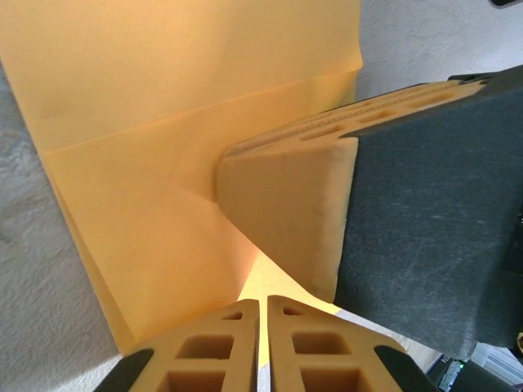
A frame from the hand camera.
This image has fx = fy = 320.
the paper at x=164, y=122 axial distance ahead of gripper - 0.5 cm
L/R of the paper at x=164, y=122 w.r.t. gripper - left
Image up/down needed from the tool axis for the paper at x=164, y=122 - up
